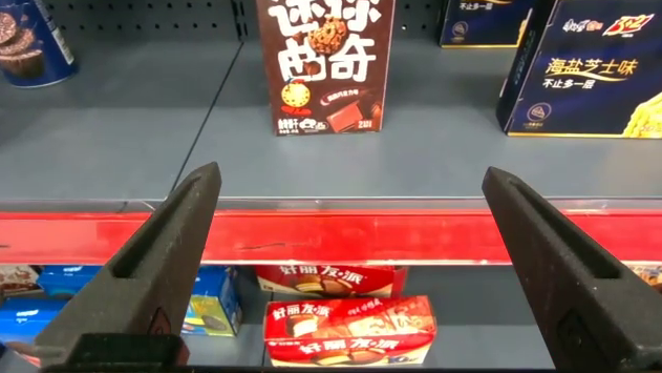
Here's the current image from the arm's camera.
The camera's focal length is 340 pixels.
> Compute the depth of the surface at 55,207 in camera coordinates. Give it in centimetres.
24.1
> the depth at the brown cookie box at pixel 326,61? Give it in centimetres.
25.0
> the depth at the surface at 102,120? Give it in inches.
12.5
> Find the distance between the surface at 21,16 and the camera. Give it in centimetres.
32.3
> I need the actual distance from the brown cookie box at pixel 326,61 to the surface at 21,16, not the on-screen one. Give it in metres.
0.307
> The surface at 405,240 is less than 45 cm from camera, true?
Yes.
